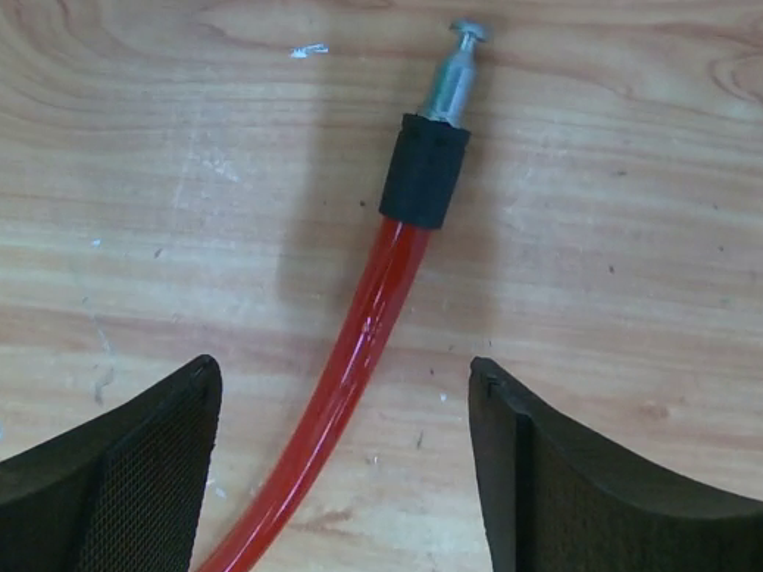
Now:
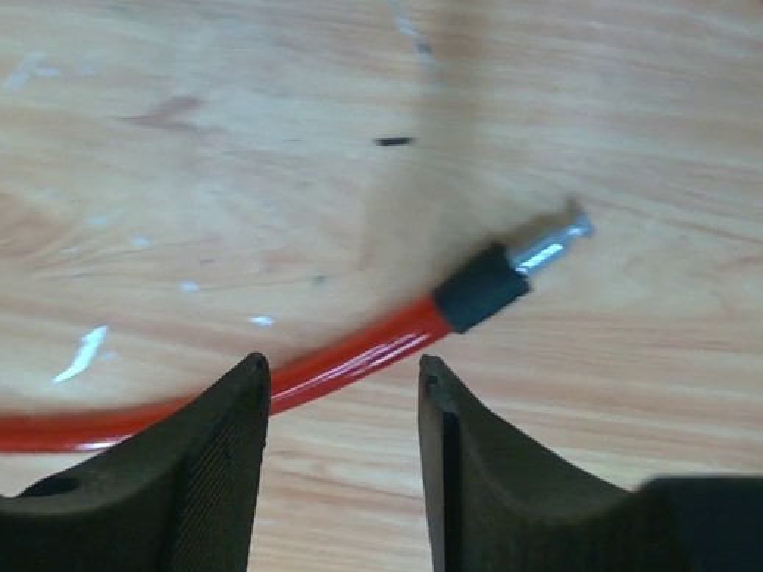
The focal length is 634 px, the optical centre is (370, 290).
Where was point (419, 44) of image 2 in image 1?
hidden
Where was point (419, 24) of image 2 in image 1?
hidden
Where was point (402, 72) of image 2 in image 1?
hidden
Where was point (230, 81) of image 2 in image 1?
[378, 503]
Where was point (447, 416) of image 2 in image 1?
on the gripper
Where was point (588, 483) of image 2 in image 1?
on the gripper
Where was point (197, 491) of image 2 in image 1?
on the gripper
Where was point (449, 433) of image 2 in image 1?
on the gripper
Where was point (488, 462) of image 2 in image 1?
on the gripper
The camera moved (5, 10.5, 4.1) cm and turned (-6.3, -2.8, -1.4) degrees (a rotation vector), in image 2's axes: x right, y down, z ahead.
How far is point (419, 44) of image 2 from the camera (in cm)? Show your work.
Same point in image 1: hidden, so can't triangulate
Estimated depth ≈ 16.4 cm
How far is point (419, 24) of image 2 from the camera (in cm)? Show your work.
Same point in image 1: hidden, so can't triangulate
Estimated depth ≈ 16.2 cm
